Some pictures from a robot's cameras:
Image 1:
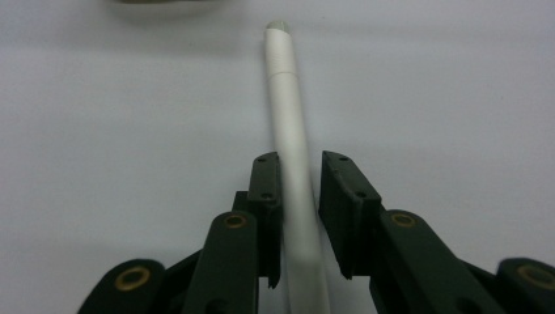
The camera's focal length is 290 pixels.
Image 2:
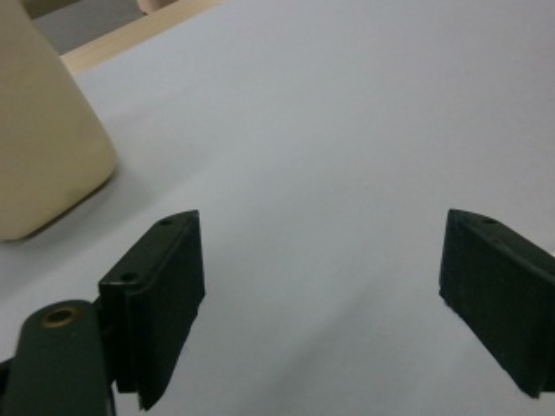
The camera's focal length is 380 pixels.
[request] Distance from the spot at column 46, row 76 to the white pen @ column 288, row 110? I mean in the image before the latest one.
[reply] roughly 11.7 cm
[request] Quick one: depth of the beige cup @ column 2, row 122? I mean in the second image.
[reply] roughly 16.6 cm
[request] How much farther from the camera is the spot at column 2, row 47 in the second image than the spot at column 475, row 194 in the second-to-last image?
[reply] 4.2 cm
